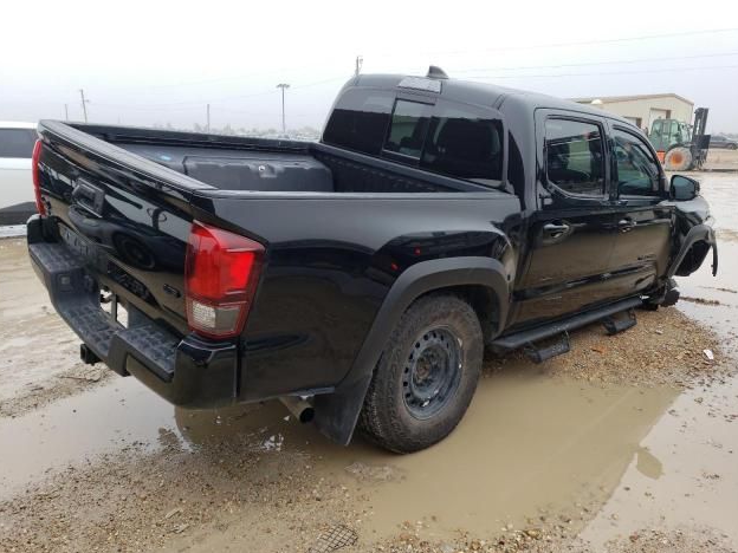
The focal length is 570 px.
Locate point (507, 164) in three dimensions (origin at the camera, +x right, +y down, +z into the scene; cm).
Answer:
(80, -64, 328)

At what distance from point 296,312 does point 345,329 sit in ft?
0.88

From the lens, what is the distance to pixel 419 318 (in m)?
2.76

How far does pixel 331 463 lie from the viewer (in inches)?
115

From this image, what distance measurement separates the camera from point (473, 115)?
345cm

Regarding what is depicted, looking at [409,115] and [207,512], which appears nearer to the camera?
[207,512]

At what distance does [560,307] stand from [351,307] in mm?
2049

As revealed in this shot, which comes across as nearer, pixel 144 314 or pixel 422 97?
pixel 144 314

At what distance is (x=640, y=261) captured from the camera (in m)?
4.56

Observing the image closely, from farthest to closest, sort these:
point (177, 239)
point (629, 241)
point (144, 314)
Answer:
point (629, 241) → point (144, 314) → point (177, 239)

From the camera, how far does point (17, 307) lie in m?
5.01

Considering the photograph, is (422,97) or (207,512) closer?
(207,512)

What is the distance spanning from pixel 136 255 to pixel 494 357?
289 centimetres

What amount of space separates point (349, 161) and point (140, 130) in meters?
1.42

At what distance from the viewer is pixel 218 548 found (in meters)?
2.32

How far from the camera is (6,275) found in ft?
19.5

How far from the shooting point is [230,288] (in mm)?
2015

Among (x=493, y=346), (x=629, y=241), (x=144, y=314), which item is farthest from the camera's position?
(x=629, y=241)

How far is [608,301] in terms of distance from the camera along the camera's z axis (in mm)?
4532

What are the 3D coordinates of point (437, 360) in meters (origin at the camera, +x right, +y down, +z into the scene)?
(0.37, 0.45, 3.08)

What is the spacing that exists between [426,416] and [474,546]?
2.47 feet

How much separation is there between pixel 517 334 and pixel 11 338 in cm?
371

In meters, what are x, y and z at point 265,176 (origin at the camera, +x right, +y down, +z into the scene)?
(-0.73, -0.71, 4.04)
